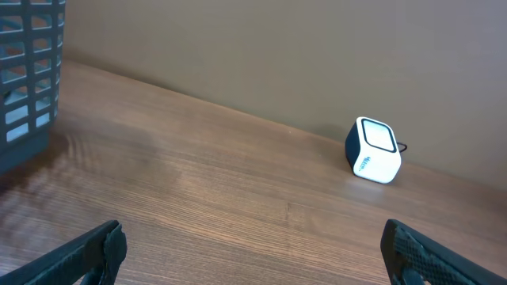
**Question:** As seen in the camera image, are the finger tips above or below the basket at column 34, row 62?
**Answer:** below

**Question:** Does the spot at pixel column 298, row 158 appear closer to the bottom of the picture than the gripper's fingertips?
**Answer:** no

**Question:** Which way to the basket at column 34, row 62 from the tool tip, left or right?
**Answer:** left

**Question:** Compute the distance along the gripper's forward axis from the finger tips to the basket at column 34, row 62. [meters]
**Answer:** around 0.200 meters

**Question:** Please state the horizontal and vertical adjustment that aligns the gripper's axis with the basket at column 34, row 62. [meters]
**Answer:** 0.225 meters left, 0.032 meters up

